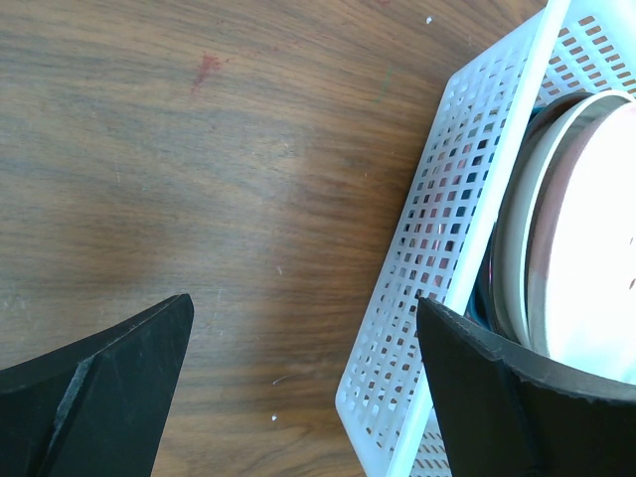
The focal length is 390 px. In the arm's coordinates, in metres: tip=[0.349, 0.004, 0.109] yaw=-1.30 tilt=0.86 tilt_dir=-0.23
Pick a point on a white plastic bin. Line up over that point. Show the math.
White plastic bin: at (574, 47)
Where the gripper would land: (228, 265)
Error right in the image ≈ 0.215 m
Error up in the image ≈ 0.144 m
Image right, in the arm's axes = (cos(yaw), sin(yaw)) = (cos(-1.30), sin(-1.30)) = (0.267, -0.964)
Image up, in the arm's axes = (-sin(yaw), cos(yaw)) = (0.964, 0.267)
Move = error right × image right + error up × image up = 0.215 × (0.267, -0.964) + 0.144 × (0.964, 0.267) = (0.196, -0.169) m
Goal = tip + move = (0.349, 0.004) + (0.196, -0.169) = (0.545, -0.165) m
Length of the move = √(0.196² + (-0.169)²) = 0.259 m
Lined up already (within 0.02 m)? 0.259 ≥ 0.02, so no
